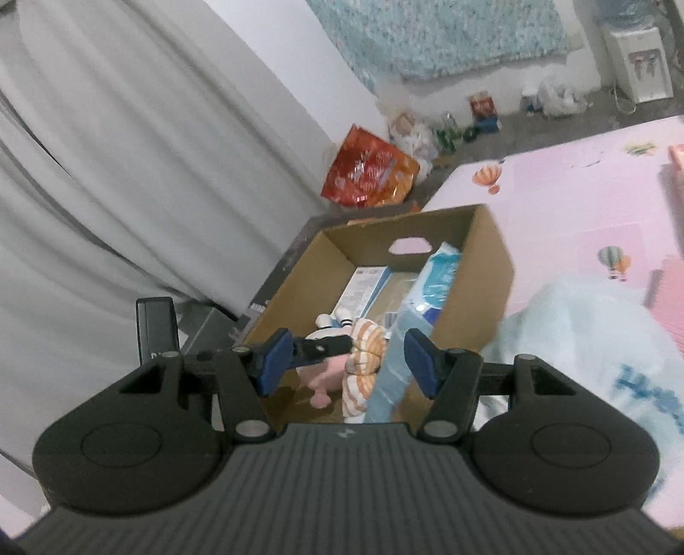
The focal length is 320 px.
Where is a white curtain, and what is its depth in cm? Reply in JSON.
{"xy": [128, 171], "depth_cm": 111.0}
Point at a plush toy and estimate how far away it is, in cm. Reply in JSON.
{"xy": [329, 372], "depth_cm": 38.0}
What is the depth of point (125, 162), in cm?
109.9
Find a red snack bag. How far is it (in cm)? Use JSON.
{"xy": [368, 175], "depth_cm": 162.5}
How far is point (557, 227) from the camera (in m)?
0.389
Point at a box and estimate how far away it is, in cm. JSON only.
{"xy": [492, 273], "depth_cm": 32.6}
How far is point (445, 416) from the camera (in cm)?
6.1
